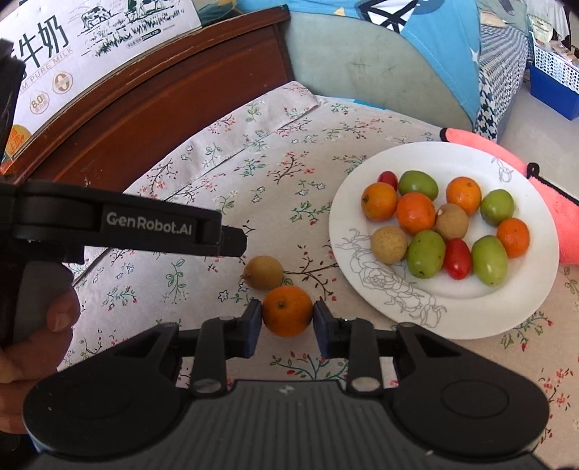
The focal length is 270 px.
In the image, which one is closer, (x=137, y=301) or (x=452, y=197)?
(x=452, y=197)

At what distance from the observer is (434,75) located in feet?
0.848

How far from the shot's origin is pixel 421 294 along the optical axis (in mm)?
166

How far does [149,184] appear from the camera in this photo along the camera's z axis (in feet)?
1.038

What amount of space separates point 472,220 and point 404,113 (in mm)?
231

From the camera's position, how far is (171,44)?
25.3cm

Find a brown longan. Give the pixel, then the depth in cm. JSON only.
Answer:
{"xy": [262, 272], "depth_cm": 19.4}

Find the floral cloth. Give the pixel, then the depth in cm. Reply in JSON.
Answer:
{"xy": [231, 173], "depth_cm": 32.5}

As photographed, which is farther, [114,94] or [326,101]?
[326,101]

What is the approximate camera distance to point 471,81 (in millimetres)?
231

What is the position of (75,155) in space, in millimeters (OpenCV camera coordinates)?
(-267, -112, 252)

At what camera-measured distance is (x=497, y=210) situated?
0.164m

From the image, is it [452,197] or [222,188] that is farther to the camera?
[222,188]

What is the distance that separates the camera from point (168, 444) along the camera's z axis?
0.119 feet

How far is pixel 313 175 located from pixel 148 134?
0.233 metres

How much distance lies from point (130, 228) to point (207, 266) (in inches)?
6.33

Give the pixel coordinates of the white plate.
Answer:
(543, 274)

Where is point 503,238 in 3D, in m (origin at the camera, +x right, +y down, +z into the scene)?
(0.162, -0.003, 0.151)

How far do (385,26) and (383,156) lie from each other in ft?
0.641

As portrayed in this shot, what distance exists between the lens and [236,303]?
21.0 cm
